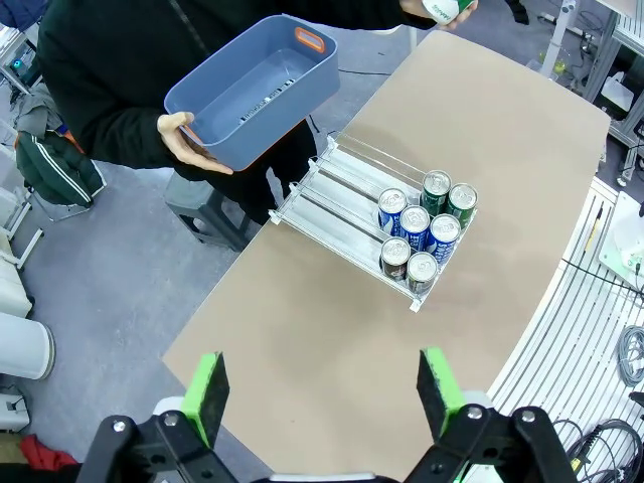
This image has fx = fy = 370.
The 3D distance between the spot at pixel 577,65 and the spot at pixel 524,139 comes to 1.9 meters.
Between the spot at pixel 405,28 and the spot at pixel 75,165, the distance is 2.4 meters.
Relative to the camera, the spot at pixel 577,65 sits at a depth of 1.8 meters.
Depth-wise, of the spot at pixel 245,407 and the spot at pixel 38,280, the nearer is the spot at pixel 245,407.
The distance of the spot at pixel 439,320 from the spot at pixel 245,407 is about 0.4 meters.
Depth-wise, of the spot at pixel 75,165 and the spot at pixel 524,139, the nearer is the spot at pixel 524,139.
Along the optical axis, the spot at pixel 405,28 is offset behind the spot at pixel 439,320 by 1.5 meters.
